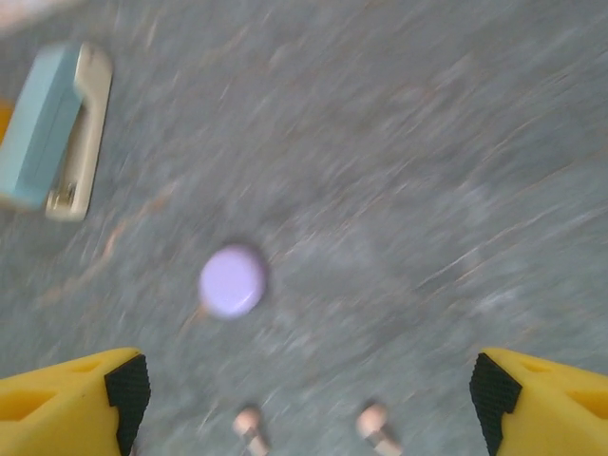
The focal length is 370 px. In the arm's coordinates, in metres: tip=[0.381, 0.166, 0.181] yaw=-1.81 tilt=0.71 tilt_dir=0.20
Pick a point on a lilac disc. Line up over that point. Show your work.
Lilac disc: pixel (231, 280)
Spot straight below the gripper: (393, 318)
Offset right in the picture ~ -0.109 m
Offset up in the picture ~ 0.026 m
Picture right, in the arm's axes = (cos(yaw), sin(yaw)) = (cos(-1.81), sin(-1.81)) = (-0.237, -0.972)
Picture up, in the arm's axes = (-sin(yaw), cos(yaw)) = (0.972, -0.237)
Move = offset right * picture right + offset up * picture up = -0.109 * (-0.237, -0.972) + 0.026 * (0.972, -0.237) = (0.051, 0.100) m
Goal = tip + move = (0.381, 0.166) + (0.051, 0.100) = (0.432, 0.266) m
Length of the move = sqrt(0.051**2 + 0.100**2) = 0.112 m
Lined up before moving (within 0.02 m)? 0.112 >= 0.02, so no
